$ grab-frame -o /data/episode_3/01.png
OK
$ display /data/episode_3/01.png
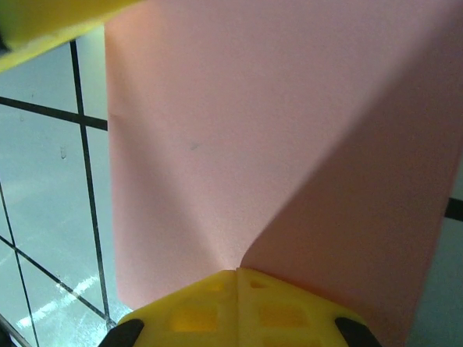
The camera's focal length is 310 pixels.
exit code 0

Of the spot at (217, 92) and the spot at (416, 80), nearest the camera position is the spot at (416, 80).
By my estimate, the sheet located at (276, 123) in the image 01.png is 7.3 centimetres from the camera.
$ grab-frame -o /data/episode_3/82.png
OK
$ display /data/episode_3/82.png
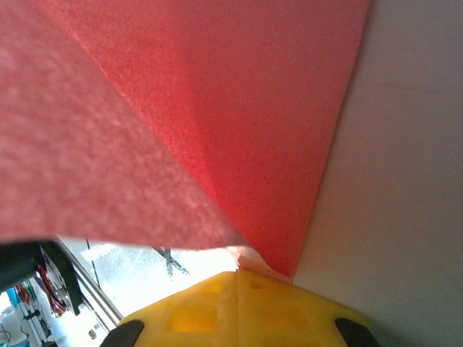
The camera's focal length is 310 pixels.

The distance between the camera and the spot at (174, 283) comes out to 13.0 centimetres.
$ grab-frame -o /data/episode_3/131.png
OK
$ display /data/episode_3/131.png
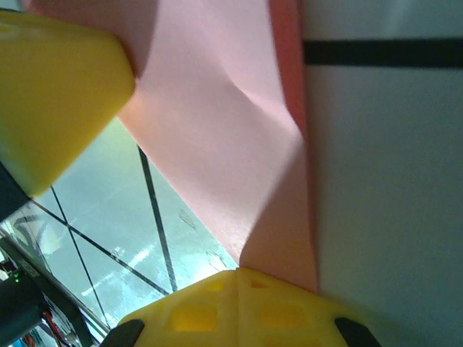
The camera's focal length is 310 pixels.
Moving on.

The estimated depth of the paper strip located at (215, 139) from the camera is 7.5 centimetres.
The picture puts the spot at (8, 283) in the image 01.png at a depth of 23.5 centimetres.
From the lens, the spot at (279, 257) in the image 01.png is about 8.3 centimetres away.
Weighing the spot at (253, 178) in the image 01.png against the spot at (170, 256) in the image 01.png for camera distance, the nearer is the spot at (253, 178) in the image 01.png.
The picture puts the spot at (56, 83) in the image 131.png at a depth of 6.6 centimetres.
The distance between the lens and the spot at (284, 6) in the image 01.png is 6.4 centimetres.
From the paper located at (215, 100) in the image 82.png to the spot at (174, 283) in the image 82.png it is 8.9 centimetres.
